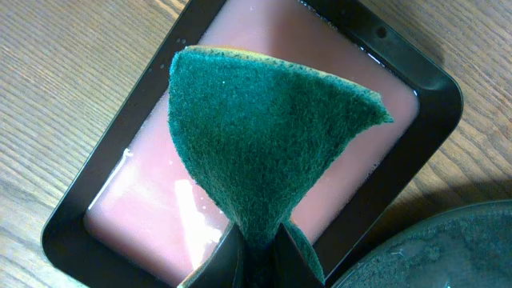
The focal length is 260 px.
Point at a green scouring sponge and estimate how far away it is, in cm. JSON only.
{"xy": [267, 115], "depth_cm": 7.4}
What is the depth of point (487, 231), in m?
0.224
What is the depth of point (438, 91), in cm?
18.3
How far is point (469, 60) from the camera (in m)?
0.205
